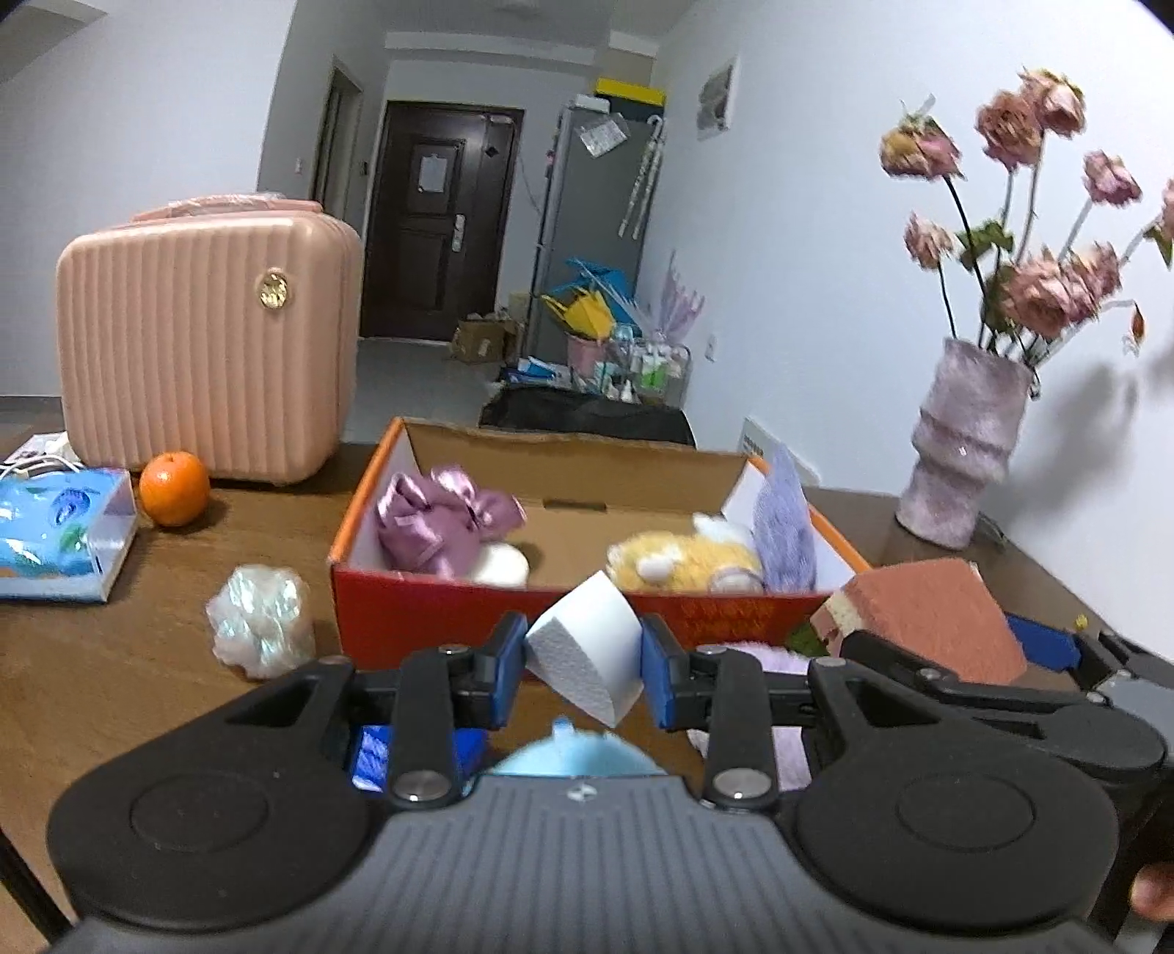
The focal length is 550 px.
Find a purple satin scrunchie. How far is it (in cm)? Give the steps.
Pixel: (438, 521)
Endpoints: (384, 494), (480, 546)
Size in pixels = sqrt((480 - 384)^2 + (546 - 494)^2) = 109 px
Actual size: about 6.7 cm
Distance from the camera = focal length * actual size / size in pixels = 550 * 6.7 / 109 = 33.8 cm
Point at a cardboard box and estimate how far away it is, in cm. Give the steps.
Pixel: (478, 343)
Endpoints: (453, 336), (504, 344)
Size in pixels = sqrt((504 - 453)^2 + (344 - 336)^2) = 52 px
Actual size: about 39.8 cm
Distance from the camera = focal length * actual size / size in pixels = 550 * 39.8 / 52 = 421.0 cm
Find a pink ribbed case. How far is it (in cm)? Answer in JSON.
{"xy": [173, 349], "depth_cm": 35.1}
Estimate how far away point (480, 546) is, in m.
0.337
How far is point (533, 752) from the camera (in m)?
0.213
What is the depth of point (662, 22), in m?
2.385
